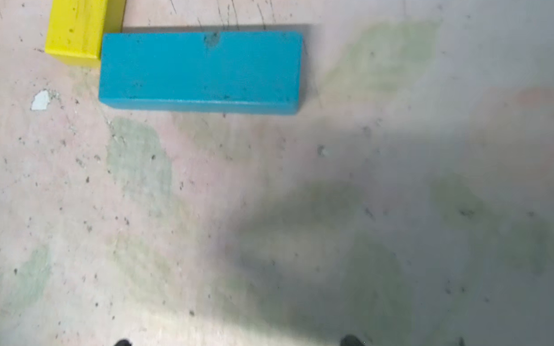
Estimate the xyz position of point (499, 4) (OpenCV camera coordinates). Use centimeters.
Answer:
(8.9, -6.4, 14.2)

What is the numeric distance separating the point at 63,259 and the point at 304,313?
124 mm

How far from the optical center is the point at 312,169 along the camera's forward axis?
0.14 m

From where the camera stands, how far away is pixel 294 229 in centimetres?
13.9

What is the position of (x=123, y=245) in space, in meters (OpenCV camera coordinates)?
(-0.078, 0.034, 0.140)

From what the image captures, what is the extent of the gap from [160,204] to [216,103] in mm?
54

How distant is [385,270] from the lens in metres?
0.14

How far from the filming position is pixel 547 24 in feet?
0.46

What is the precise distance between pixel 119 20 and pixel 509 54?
173 mm

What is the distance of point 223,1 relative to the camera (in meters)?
0.15

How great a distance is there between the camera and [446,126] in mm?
140

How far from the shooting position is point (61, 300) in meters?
0.14

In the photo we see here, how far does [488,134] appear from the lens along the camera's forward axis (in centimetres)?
13.9

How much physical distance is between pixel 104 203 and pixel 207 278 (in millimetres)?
64

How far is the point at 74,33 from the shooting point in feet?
0.43

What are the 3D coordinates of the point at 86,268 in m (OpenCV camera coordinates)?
(-0.098, 0.046, 0.140)

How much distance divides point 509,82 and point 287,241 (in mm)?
109

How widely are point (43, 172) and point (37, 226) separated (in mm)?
27
